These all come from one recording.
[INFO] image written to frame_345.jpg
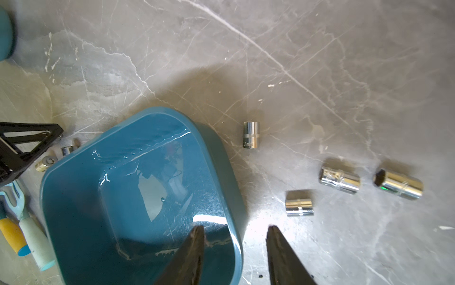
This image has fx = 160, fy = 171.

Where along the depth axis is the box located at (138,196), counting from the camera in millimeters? 232 millimetres
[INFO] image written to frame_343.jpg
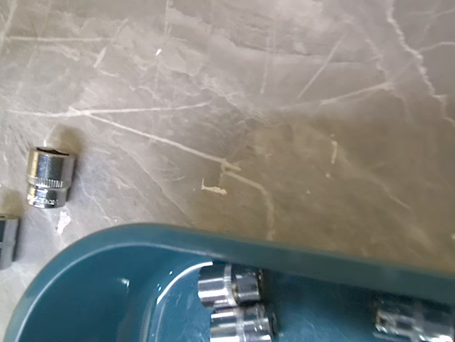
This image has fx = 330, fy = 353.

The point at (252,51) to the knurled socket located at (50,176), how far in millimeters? 111 millimetres
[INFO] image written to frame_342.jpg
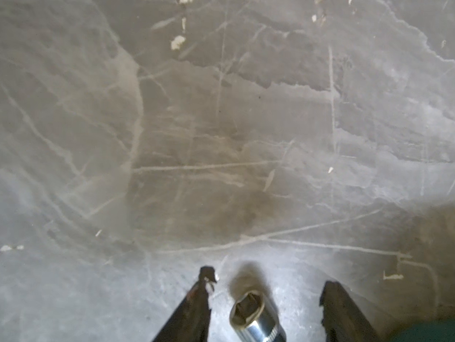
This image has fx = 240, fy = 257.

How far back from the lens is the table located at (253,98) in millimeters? 117 millimetres
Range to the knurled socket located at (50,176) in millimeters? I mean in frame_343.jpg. 164 millimetres
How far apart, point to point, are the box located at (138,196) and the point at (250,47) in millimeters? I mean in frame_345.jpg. 237 millimetres
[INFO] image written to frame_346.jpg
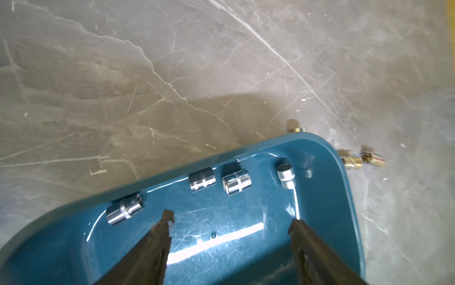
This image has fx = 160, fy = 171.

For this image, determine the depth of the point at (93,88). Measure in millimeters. 144 millimetres
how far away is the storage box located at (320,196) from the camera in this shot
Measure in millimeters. 169 millimetres
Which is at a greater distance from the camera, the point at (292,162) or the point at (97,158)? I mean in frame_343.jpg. The point at (97,158)
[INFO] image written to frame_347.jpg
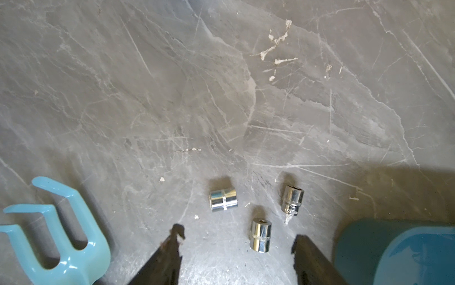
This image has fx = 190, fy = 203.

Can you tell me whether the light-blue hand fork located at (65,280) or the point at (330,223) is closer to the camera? The light-blue hand fork located at (65,280)
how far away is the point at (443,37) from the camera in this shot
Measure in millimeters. 250 millimetres
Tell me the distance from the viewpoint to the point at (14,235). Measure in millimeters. 166 millimetres
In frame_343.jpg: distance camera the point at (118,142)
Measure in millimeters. 173 millimetres
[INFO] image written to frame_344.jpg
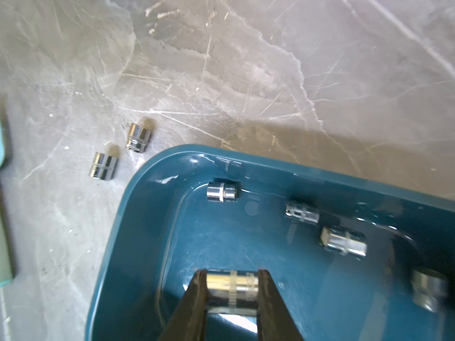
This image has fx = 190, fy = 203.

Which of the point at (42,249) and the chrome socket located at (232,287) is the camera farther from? The point at (42,249)
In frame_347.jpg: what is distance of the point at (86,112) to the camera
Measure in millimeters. 187 millimetres
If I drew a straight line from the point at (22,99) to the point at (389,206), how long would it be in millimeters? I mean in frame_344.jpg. 407 millimetres
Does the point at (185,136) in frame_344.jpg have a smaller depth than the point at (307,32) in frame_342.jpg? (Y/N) N
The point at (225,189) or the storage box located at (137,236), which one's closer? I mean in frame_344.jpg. The storage box located at (137,236)
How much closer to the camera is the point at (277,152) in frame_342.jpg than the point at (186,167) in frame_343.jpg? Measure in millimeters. 42 millimetres
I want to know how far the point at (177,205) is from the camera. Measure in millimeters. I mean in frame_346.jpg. 157 millimetres
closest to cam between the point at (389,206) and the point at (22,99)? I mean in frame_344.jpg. The point at (389,206)
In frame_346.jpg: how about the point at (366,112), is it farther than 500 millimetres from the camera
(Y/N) N
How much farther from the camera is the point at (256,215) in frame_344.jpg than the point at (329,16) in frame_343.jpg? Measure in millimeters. 25 millimetres
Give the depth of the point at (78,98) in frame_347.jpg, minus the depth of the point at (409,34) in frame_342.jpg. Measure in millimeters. 74 millimetres
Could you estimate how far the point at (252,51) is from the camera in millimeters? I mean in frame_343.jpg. 157 millimetres
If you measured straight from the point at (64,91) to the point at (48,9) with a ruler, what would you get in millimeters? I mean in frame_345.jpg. 131 millimetres
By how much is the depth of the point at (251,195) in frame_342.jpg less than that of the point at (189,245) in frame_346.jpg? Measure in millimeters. 37 millimetres
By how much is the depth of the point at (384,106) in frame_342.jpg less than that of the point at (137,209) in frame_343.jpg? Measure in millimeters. 51 millimetres
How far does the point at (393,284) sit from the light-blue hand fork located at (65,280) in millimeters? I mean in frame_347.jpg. 335 millimetres
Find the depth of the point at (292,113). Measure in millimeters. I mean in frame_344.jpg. 187 millimetres
